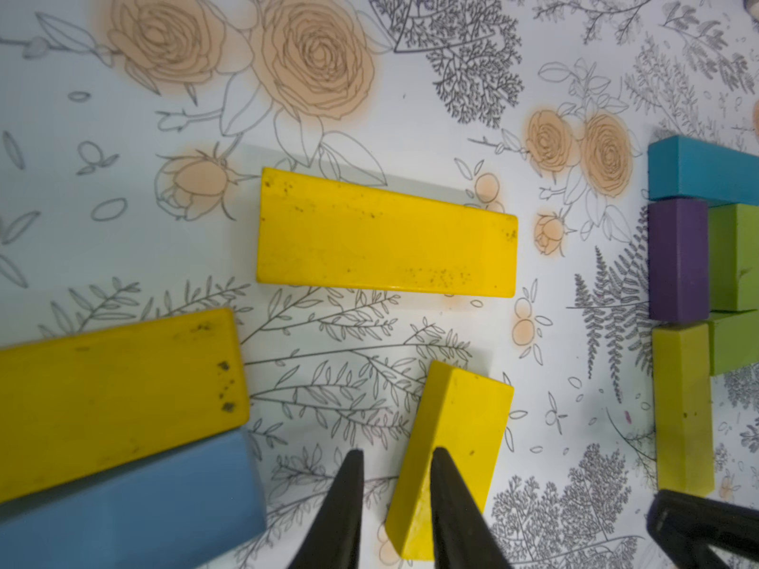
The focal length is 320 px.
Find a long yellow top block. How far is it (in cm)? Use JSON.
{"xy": [341, 234], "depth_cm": 9.4}
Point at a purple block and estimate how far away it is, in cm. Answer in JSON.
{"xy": [680, 252], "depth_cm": 16.4}
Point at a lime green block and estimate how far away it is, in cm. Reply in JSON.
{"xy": [734, 220], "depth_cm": 18.9}
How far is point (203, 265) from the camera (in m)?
0.093
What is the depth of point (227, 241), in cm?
9.6
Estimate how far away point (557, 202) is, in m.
0.149
